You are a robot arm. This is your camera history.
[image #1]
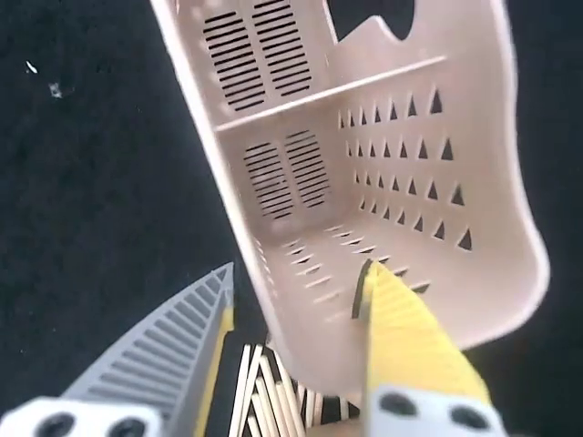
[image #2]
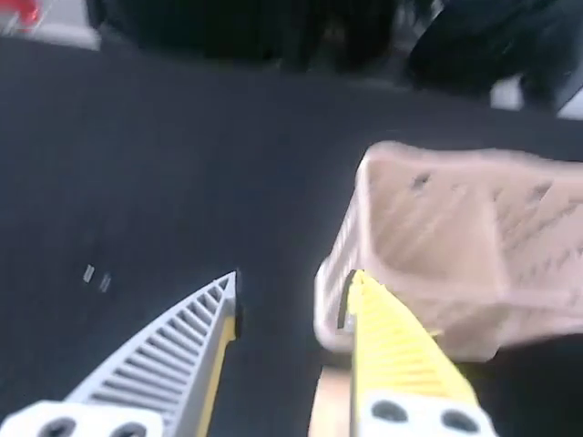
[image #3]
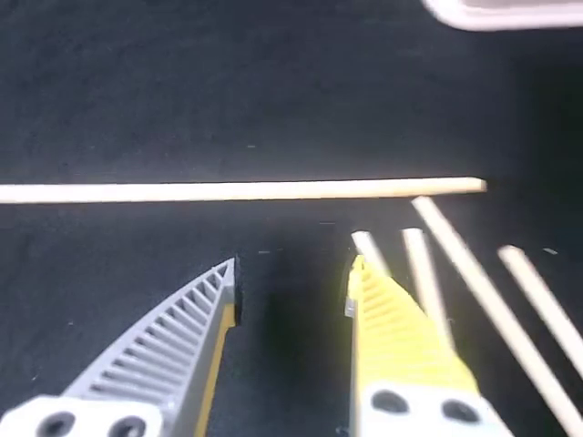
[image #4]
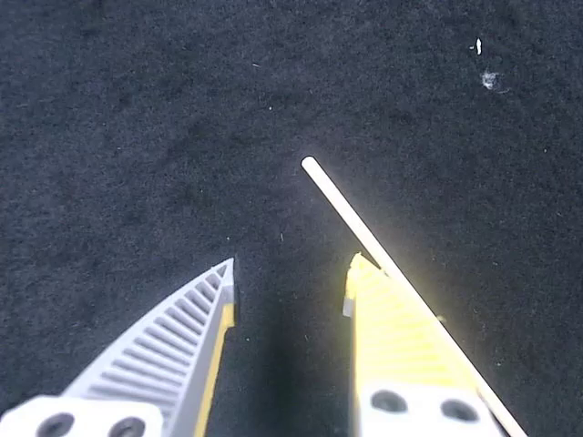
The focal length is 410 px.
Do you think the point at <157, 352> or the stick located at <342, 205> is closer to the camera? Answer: The point at <157, 352>.
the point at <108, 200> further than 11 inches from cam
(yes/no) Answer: no
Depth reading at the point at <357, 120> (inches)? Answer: Close to 6.8 inches.
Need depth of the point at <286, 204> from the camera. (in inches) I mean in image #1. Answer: It's about 9.7 inches away.
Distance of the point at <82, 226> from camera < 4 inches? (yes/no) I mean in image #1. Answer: no
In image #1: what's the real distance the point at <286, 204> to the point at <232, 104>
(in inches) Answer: Close to 2.7 inches.
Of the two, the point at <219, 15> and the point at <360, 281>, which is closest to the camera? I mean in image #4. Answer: It looks like the point at <360, 281> is nearer.
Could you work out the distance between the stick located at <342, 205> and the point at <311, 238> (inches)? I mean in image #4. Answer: That's roughly 0.7 inches.
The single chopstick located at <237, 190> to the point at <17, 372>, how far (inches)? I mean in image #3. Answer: 3.8 inches
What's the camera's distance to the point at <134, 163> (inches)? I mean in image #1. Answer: Depth: 9.6 inches.
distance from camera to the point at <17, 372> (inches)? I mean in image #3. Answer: Roughly 5.5 inches.
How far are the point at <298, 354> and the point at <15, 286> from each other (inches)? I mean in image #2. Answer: roughly 8.9 inches
